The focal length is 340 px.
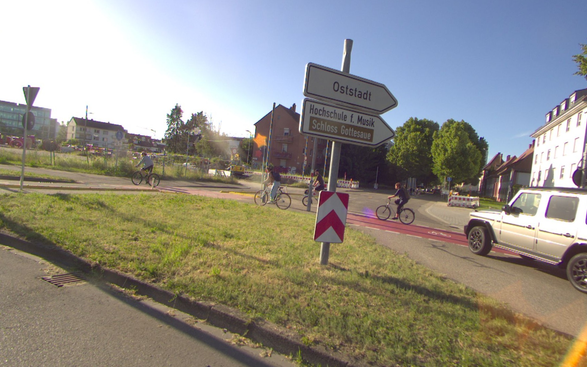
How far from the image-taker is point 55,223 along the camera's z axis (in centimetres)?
625

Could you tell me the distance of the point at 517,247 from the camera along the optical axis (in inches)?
309

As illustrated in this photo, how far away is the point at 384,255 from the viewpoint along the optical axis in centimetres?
660

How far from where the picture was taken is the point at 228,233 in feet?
22.8

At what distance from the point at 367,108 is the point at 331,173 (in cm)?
5724

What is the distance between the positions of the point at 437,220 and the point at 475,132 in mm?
66949

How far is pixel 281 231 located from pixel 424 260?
328 cm

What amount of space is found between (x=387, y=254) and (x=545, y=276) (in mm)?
3954

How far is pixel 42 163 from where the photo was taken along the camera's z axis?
23.2 meters

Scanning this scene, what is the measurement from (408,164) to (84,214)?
71.1 m

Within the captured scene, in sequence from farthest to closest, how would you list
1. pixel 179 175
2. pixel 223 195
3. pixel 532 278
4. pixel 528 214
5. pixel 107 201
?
pixel 179 175 → pixel 223 195 → pixel 107 201 → pixel 528 214 → pixel 532 278

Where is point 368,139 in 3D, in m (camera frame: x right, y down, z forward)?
(1.18, -0.66, 5.29)

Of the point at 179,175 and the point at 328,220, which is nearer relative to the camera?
the point at 328,220

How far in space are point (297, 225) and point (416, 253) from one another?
3.08 meters

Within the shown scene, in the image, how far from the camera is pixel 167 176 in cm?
2366

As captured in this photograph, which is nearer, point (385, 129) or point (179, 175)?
point (385, 129)

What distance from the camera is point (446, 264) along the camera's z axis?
24.1 ft

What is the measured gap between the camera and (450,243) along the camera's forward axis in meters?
10.7

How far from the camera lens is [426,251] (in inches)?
342

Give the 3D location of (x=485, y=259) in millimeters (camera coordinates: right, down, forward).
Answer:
(4874, 1861, 8503)

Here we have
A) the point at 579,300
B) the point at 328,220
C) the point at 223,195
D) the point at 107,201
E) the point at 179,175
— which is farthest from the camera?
the point at 179,175

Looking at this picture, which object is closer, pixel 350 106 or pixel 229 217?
pixel 350 106

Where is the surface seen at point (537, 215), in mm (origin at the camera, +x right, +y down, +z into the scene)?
(5485, 690, 7494)
